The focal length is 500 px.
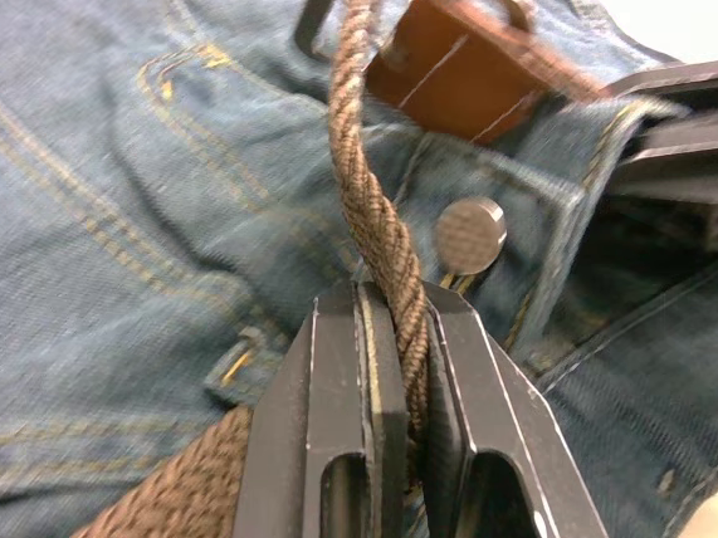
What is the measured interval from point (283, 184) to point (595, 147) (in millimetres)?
90

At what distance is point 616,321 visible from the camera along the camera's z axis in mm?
130

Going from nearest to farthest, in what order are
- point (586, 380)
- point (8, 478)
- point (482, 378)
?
point (482, 378) → point (8, 478) → point (586, 380)

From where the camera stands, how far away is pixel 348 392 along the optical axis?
2.42 inches

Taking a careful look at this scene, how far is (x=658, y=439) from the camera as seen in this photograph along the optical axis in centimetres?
11.6

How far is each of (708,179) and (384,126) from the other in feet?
0.225

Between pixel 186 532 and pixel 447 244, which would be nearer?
pixel 186 532

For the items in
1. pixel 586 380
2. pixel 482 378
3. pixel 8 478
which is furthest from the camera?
pixel 586 380

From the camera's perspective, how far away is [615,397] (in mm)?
119

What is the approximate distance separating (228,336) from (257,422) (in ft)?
0.190

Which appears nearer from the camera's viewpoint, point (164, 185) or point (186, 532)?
point (186, 532)

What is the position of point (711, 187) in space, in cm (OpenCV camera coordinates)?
(6.5, -1.5, 8.9)

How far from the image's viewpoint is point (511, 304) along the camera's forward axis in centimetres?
10.4

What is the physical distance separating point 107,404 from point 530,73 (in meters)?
0.109

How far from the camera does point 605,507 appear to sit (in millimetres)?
106

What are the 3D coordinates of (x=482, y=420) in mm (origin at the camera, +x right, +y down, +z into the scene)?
(15, 18, 59)

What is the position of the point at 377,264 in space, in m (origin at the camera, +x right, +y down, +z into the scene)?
(0.003, -0.001, 0.080)

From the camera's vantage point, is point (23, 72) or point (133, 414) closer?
point (133, 414)

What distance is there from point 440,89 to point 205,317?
2.95 inches

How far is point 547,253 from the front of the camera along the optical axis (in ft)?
0.317

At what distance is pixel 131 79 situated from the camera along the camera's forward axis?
180 mm

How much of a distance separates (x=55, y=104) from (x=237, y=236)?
0.298ft

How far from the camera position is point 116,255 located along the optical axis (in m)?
0.132
